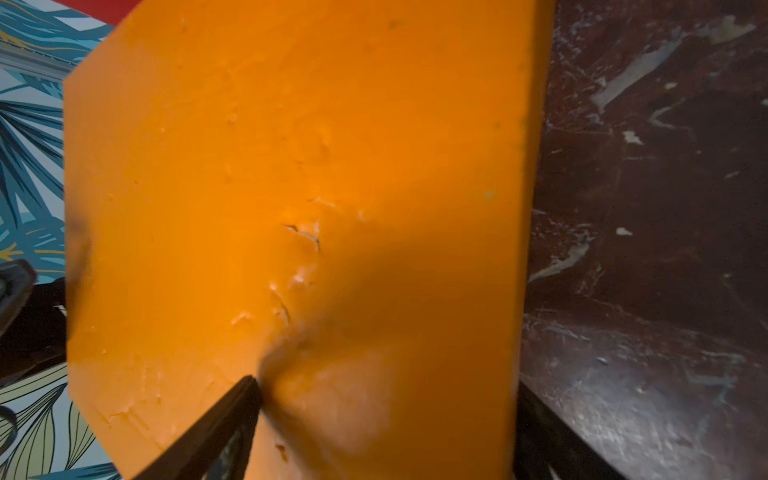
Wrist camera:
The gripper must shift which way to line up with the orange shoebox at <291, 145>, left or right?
The answer is left.

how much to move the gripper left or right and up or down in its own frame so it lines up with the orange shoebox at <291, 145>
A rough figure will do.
Move 1 in left and 3 in up.

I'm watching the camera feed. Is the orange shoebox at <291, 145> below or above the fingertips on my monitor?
The orange shoebox at <291, 145> appears above the fingertips in the image.

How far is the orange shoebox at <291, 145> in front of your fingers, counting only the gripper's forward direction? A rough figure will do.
1 in from the fingertips.

